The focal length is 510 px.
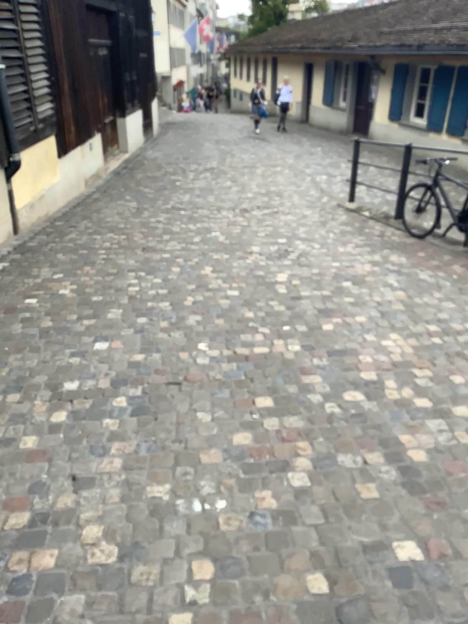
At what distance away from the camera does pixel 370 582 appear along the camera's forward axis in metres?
1.66

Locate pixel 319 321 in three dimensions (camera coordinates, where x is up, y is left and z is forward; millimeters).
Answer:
(-120, -625, 3719)

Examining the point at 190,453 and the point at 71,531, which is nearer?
the point at 71,531

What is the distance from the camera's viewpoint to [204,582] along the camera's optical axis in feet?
5.47

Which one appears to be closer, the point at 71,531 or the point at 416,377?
the point at 71,531

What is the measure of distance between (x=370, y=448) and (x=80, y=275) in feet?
10.4

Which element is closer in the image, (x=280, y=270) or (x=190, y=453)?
(x=190, y=453)

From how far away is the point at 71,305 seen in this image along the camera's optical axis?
401 cm

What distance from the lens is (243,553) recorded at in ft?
5.85

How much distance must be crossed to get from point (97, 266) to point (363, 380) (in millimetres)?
2902

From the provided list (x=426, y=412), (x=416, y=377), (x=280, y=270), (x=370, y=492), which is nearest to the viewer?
(x=370, y=492)

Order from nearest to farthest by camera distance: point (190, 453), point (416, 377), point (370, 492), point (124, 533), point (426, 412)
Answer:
1. point (124, 533)
2. point (370, 492)
3. point (190, 453)
4. point (426, 412)
5. point (416, 377)

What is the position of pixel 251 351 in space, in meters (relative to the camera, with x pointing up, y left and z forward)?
(-0.29, -0.12, 3.29)

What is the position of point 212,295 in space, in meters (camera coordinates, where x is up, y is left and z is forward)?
(0.08, 0.17, 4.22)

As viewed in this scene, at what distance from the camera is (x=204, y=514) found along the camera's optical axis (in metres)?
1.96

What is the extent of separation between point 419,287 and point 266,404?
2.32 m

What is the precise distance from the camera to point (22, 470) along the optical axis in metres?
2.20

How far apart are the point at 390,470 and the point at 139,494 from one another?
1053mm

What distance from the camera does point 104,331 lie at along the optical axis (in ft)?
11.7

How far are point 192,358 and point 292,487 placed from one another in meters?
1.27

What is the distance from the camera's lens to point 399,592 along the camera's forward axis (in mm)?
1628

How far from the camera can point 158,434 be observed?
245 centimetres

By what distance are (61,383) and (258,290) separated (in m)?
1.93
